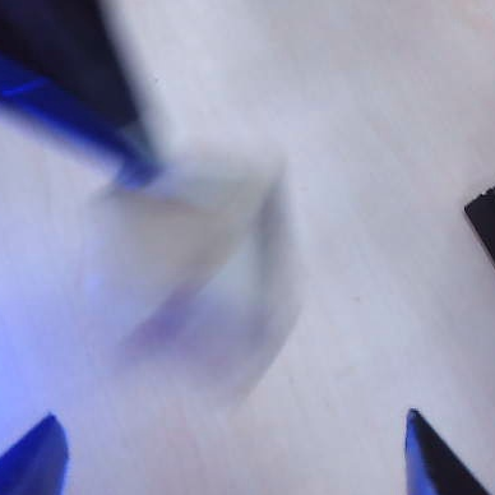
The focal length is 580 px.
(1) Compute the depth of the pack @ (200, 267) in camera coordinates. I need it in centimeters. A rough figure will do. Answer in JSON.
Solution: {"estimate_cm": 33}
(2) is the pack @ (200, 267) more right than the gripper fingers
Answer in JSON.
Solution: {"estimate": false}
